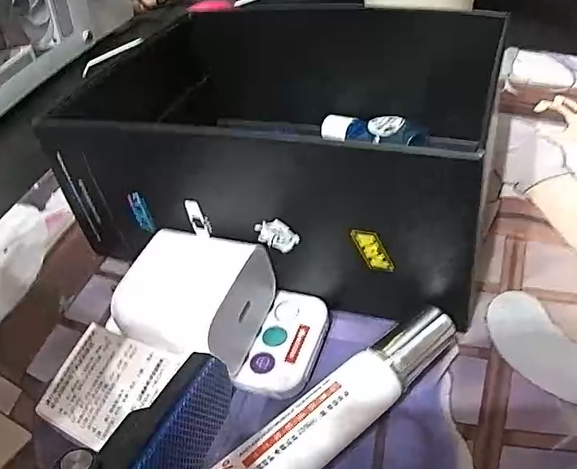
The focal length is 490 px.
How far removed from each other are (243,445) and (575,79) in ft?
0.981

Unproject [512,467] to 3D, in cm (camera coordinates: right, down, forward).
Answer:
(6.1, 6.9, 11.9)

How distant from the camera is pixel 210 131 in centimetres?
14.2

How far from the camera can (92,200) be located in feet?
0.644

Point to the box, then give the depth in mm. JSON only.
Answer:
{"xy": [282, 178], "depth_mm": 141}

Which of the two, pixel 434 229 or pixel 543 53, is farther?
pixel 543 53

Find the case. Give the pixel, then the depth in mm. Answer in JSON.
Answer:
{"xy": [282, 345], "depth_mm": 163}

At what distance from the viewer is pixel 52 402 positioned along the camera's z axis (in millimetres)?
146

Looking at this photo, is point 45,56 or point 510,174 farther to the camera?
point 45,56

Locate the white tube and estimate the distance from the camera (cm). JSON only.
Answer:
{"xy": [314, 433], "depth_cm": 12.7}

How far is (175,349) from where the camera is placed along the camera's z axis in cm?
14.9

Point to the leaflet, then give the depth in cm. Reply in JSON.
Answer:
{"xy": [107, 381], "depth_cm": 14.9}

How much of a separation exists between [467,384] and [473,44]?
0.147m

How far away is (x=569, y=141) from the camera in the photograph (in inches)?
8.85

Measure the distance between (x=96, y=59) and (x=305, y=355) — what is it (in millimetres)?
392

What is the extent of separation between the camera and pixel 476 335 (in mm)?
156

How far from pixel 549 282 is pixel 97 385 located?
0.546 feet

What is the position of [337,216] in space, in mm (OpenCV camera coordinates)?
(14, -5, 143)

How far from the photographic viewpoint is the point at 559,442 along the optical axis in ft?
0.394

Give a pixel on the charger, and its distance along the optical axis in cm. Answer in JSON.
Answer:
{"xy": [199, 298], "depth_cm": 14.8}

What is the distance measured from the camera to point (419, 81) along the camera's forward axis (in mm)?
221

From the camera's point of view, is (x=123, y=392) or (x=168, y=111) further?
(x=168, y=111)
